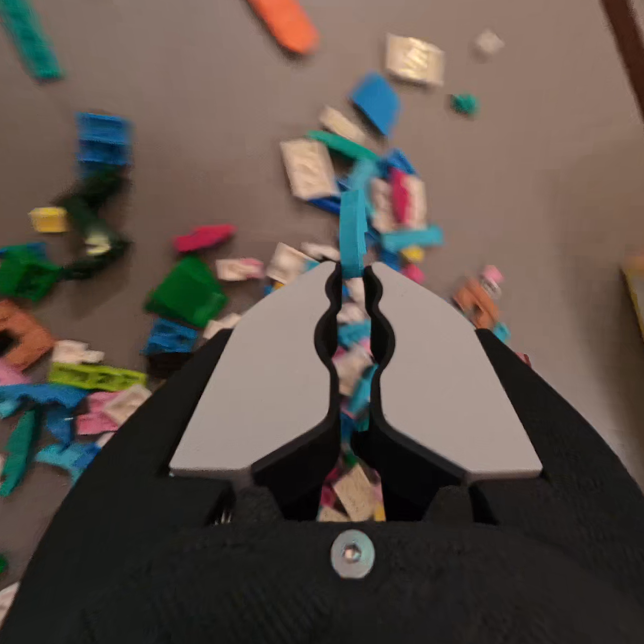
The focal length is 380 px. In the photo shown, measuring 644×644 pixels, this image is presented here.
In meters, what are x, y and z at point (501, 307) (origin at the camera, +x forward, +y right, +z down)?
(0.198, 0.098, -0.009)

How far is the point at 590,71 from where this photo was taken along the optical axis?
18.9cm

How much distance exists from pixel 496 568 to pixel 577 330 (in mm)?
206

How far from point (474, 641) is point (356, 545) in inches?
0.66

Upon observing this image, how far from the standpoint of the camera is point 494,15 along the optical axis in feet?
0.574

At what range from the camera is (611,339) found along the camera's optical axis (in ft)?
0.706

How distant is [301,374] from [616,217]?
22.7cm

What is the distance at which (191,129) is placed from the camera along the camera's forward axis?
15.9 cm

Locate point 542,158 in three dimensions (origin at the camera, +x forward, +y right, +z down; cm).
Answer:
(19.1, 12.1, -9.0)

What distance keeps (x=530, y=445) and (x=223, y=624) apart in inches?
2.10

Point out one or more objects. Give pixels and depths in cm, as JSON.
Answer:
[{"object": "teal strip", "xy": [12, 4], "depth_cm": 14.0}]

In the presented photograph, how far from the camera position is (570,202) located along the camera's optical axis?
0.649ft

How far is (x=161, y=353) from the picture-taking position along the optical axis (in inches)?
6.61

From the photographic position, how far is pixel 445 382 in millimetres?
80

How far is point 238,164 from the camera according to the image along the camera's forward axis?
165 mm
